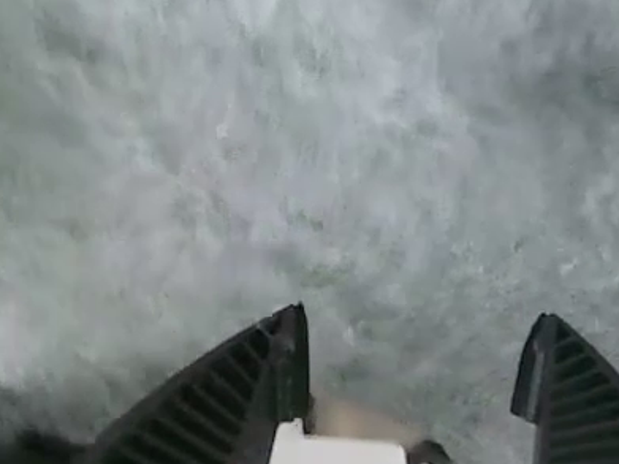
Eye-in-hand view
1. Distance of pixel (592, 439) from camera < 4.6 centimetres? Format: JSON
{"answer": false}
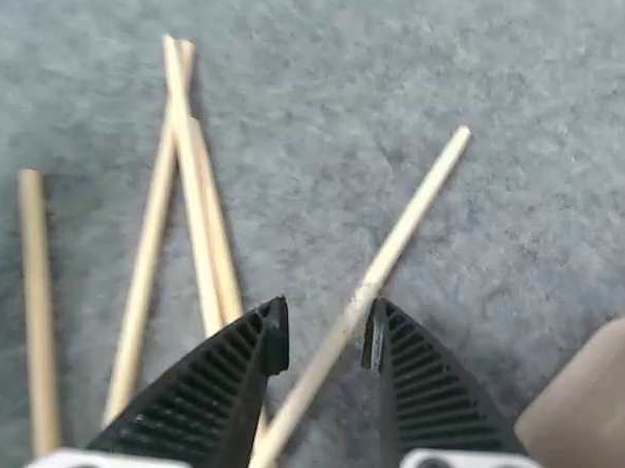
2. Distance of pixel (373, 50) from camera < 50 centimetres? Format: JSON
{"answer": true}
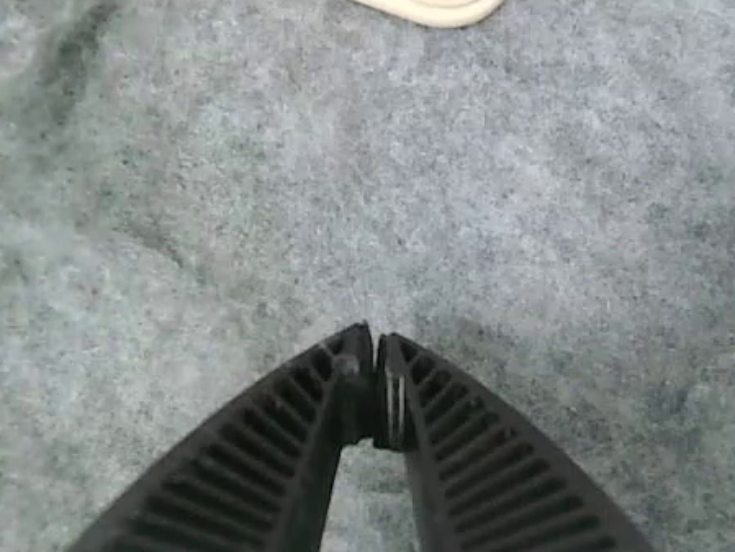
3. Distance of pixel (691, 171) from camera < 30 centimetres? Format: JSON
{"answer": true}
